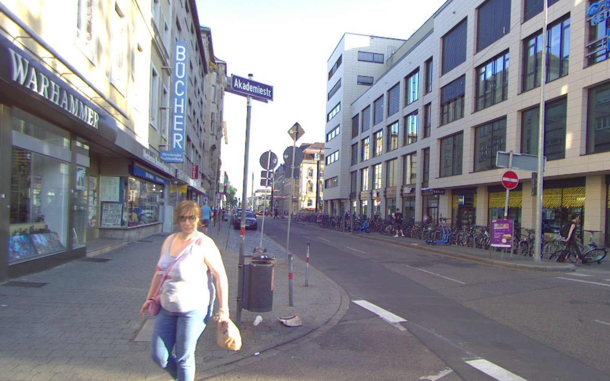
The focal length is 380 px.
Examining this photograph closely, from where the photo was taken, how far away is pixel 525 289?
785 centimetres

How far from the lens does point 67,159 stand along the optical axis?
867cm

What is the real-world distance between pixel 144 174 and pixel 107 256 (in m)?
6.25

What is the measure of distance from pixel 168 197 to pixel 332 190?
46.4 m

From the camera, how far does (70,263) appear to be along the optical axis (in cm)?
853

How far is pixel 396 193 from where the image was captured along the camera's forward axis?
45103 millimetres

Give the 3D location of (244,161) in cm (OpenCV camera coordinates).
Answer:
(-80, -37, 506)

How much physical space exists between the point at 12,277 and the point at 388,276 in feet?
24.6

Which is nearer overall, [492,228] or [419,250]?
[492,228]

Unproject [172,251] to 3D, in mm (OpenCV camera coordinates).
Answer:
(-986, 437, 2832)

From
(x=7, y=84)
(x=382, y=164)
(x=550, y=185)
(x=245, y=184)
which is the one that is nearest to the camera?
(x=245, y=184)

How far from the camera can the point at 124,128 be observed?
13.4m

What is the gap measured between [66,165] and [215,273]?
13.4ft

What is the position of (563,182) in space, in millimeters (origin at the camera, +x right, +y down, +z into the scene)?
(15255, -456, 22640)

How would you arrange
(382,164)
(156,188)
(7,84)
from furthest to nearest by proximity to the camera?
(382,164), (156,188), (7,84)

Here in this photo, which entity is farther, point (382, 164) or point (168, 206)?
point (382, 164)

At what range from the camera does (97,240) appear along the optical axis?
38.2 feet

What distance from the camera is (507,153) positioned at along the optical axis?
25.3 metres

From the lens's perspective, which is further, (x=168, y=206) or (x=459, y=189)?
(x=459, y=189)

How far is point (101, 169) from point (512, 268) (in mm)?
13533

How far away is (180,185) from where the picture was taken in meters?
26.2

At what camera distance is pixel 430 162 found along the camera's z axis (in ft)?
115

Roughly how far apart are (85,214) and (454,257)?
1229 cm
